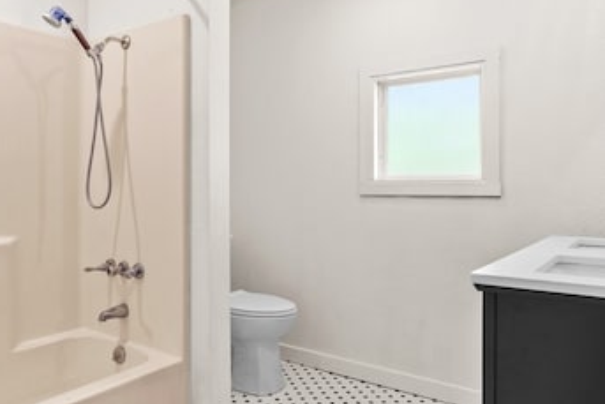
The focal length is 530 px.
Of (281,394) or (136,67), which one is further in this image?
(281,394)

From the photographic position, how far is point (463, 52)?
272cm

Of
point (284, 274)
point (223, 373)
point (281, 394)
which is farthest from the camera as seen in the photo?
point (284, 274)

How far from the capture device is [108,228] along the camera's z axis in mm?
2494

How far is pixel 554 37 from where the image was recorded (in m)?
2.49

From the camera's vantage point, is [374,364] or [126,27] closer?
[126,27]

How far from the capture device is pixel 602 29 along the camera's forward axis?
2.39 m

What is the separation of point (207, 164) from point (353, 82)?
4.10 ft

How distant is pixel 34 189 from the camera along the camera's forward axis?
96.5 inches

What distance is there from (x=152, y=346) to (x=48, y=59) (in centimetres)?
146

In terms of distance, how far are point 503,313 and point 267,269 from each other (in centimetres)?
213

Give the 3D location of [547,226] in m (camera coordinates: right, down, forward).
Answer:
(1.11, 0.11, 2.54)

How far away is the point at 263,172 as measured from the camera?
339cm

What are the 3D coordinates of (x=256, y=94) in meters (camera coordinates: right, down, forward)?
(-0.30, -0.70, 3.40)

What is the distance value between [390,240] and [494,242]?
1.74 ft

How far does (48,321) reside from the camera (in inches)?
98.8

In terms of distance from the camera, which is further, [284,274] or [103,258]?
[284,274]

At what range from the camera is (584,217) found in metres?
2.46

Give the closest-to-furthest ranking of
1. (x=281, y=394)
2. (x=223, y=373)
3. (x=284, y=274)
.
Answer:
1. (x=223, y=373)
2. (x=281, y=394)
3. (x=284, y=274)

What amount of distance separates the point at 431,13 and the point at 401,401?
2.00m

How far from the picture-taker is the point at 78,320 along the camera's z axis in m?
2.64

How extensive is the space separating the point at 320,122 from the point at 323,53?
40 cm

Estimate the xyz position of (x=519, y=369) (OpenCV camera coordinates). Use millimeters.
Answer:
(538, 417, 1397)
